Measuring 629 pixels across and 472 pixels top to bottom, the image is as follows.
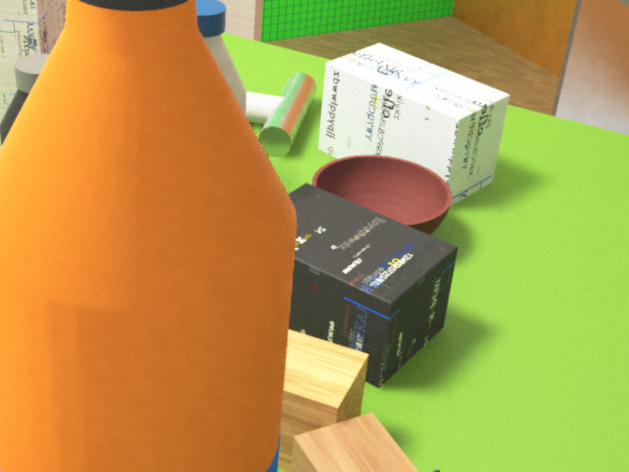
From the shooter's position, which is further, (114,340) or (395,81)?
(395,81)

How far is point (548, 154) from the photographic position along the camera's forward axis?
84.1 cm

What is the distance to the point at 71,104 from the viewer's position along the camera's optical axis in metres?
0.24

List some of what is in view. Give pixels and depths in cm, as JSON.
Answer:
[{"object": "box", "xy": [367, 281], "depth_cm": 55.7}, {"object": "bowl", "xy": [388, 188], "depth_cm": 73.8}]

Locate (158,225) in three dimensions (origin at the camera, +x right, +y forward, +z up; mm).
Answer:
(-37, 238, 3)

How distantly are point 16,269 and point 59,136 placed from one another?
3.4 centimetres

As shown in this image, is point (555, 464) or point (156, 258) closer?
point (156, 258)

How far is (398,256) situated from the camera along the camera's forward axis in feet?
1.91

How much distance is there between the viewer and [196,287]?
0.24 meters

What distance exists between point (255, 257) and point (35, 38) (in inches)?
17.84

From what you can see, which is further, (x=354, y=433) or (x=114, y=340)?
(x=354, y=433)

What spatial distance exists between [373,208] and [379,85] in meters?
0.09

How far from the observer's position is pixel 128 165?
236 millimetres

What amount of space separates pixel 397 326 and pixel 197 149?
0.34m

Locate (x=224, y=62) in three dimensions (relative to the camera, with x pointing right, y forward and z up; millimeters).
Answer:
(-53, 587, 101)

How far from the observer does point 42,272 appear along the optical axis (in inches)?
9.44

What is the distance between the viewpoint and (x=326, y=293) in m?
0.57

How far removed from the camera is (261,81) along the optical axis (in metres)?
0.92
